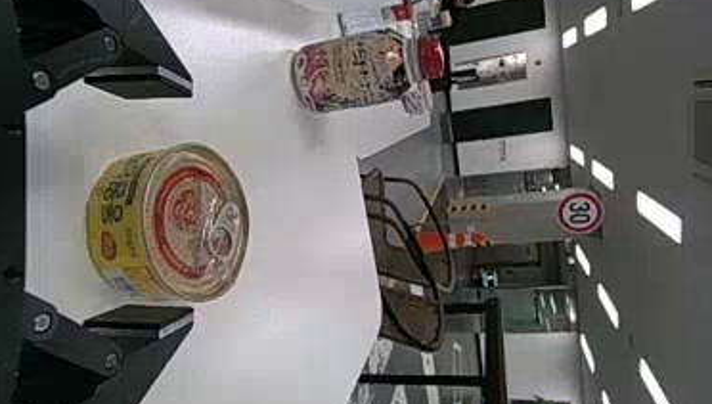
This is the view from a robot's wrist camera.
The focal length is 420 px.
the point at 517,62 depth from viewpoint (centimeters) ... 795.2
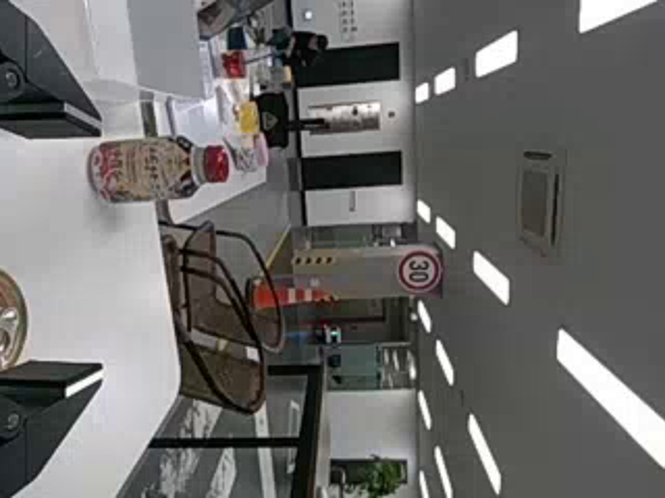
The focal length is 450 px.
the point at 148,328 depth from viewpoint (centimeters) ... 55.0
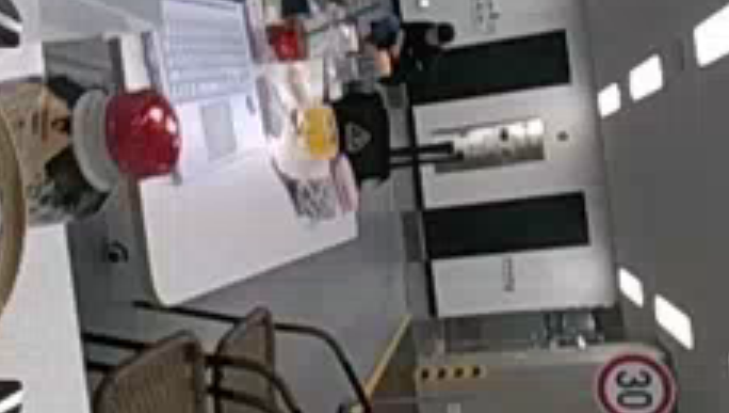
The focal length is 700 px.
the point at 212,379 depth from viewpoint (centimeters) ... 151.7
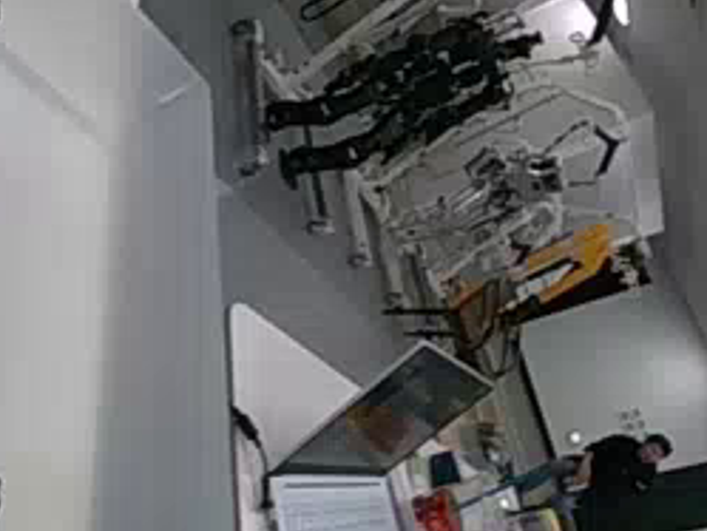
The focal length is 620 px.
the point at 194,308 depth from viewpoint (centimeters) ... 33.9
